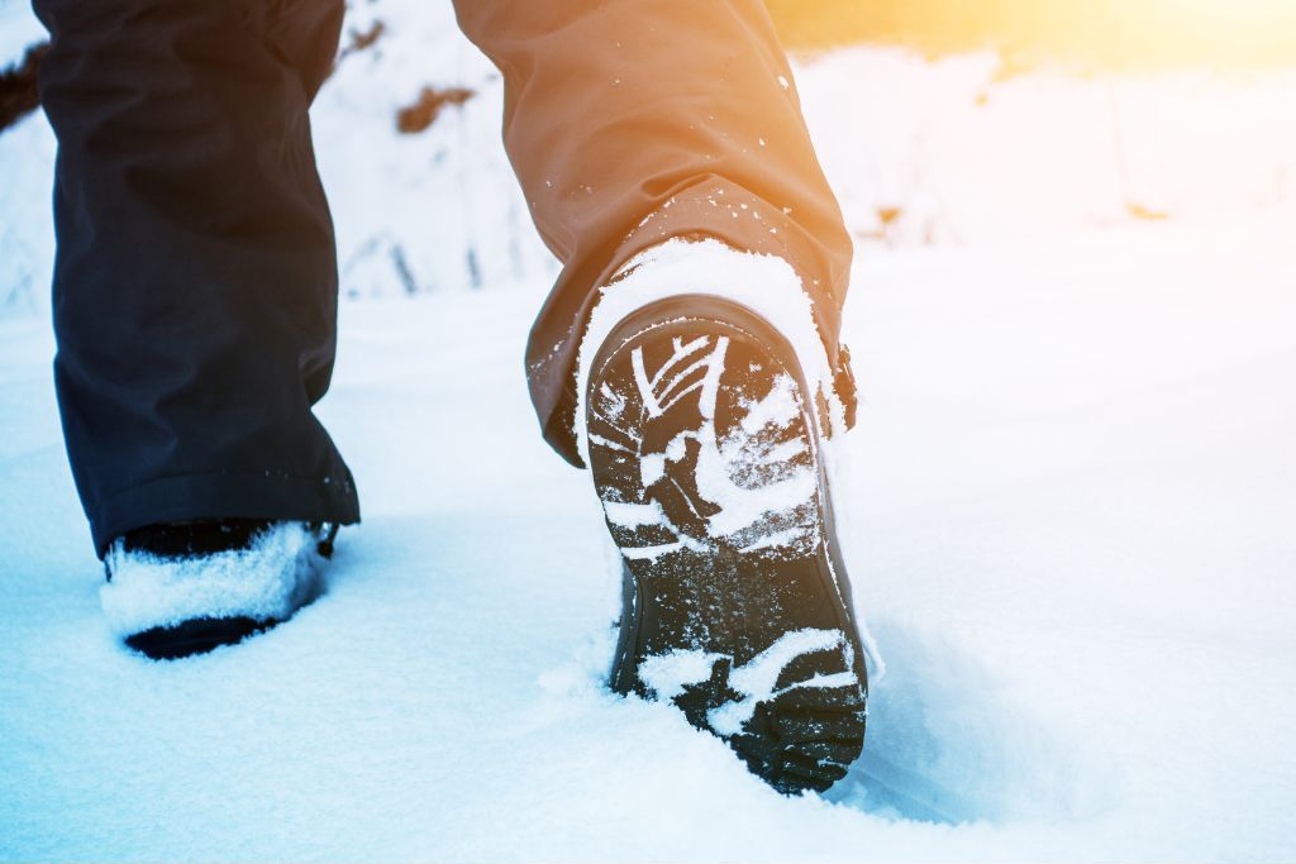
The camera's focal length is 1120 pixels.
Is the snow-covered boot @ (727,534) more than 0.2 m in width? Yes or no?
no
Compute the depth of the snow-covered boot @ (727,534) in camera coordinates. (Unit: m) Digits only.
0.528
